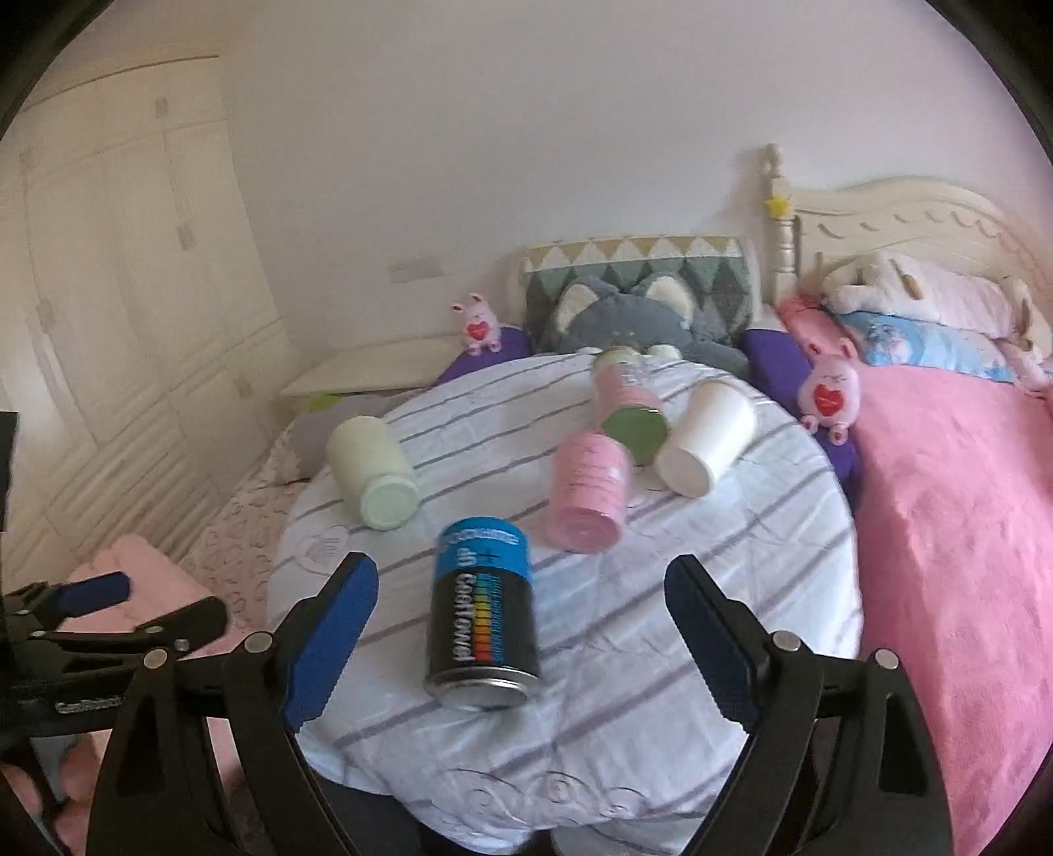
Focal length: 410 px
The distance from the white paper cup at (706, 438) to the pink cup at (590, 491) is one hundred five millimetres.
The true length of the pink cup at (590, 491), not its pixel size, is ninety millimetres.
The pink cup at (590, 491) is approximately fifty-five millimetres in width.
Measured in 3D, the distance from the striped round cushion at (625, 681) to the pale green cup at (374, 471) is two hundred fifty-six millimetres.
Seen from the camera, the pink cup at (590, 491) lies at a depth of two hundred seventy-two millimetres.
